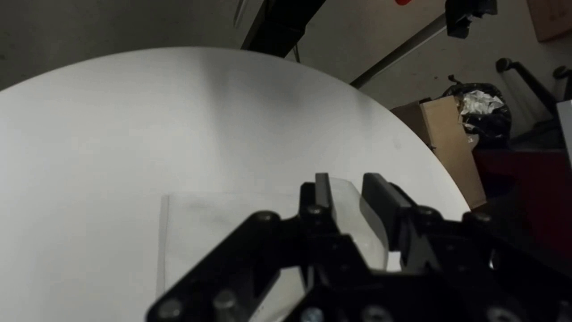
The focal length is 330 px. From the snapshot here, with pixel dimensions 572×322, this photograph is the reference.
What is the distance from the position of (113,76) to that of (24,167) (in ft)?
0.461

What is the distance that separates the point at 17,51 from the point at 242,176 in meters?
1.215

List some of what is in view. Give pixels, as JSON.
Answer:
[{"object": "clear handle", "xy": [355, 219]}]

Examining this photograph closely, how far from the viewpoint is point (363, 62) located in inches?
61.48

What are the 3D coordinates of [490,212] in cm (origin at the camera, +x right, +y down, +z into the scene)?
(55.6, 13.8, 89.5)

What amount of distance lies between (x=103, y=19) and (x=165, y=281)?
123.3cm

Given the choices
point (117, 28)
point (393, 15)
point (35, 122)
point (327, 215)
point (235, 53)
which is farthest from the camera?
point (393, 15)

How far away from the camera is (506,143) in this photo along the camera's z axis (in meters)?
0.904

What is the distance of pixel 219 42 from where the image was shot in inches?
54.40

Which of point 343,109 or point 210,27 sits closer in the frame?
point 343,109

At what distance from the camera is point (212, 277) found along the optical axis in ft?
0.304

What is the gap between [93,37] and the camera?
1.230 meters

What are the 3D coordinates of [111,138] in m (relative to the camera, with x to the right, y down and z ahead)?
(-0.208, -0.027, 0.390)

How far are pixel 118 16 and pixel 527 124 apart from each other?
2.106 metres

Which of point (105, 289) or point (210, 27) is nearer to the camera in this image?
point (105, 289)

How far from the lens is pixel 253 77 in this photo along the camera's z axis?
1.503 feet

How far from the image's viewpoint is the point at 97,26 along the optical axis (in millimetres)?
1240

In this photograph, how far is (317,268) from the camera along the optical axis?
0.307 feet
